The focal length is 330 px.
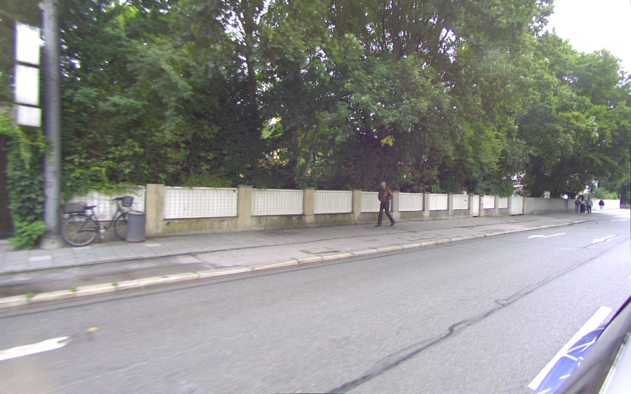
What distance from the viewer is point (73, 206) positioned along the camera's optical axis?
7.68 meters

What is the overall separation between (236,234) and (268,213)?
183 cm

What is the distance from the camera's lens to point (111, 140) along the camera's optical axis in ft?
27.1

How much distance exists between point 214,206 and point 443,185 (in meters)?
14.6

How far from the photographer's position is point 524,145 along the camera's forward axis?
2308cm

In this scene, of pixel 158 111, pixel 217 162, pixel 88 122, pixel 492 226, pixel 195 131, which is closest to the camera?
pixel 88 122

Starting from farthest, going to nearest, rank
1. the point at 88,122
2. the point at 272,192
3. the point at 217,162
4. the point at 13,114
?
the point at 272,192 > the point at 217,162 > the point at 88,122 > the point at 13,114

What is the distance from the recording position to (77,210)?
754 centimetres

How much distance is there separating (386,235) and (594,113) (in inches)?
1039

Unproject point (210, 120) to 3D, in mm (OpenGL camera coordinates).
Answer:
(-3040, 2109, -9822)

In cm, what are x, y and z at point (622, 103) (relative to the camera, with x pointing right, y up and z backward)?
(2512, 698, -2635)

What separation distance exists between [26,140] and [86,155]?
4.82 ft

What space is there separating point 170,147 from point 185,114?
1001mm

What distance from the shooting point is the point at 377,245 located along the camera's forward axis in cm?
959

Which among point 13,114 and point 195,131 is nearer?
point 13,114

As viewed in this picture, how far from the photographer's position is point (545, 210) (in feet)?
102

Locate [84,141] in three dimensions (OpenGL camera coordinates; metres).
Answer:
(-5.54, 1.22, -7.98)

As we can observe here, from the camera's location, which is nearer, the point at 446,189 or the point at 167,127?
the point at 167,127

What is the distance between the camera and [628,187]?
69.4 meters

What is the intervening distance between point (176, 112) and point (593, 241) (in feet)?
48.1

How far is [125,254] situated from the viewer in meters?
6.95

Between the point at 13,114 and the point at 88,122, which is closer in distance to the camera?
the point at 13,114

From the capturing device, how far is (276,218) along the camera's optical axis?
461 inches
